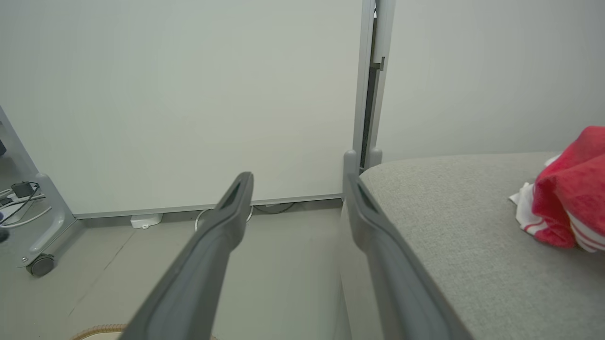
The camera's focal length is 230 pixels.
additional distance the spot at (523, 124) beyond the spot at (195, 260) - 64.8 cm.
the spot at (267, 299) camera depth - 56.9 cm.
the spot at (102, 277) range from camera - 63.3 cm.
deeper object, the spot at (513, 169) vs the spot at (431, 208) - The spot at (513, 169).
